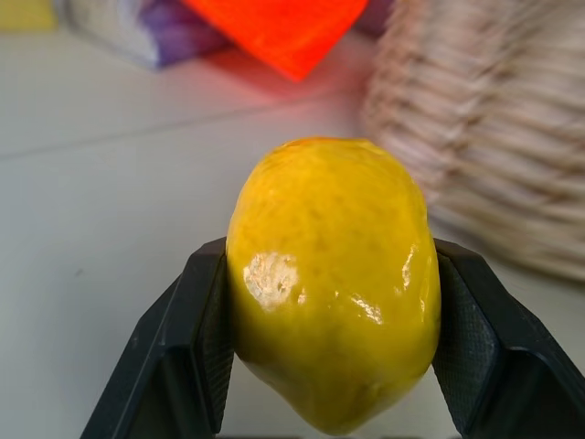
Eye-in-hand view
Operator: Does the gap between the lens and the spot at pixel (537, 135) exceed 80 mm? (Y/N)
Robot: Y
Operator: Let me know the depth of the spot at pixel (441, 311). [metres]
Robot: 0.078 m
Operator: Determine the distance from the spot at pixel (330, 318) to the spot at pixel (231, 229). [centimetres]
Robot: 3.0 cm
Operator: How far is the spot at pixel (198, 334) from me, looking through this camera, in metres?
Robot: 0.060 m
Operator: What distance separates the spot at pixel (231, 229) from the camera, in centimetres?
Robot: 7.9 cm
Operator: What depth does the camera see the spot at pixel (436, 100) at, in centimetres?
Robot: 13.3 cm
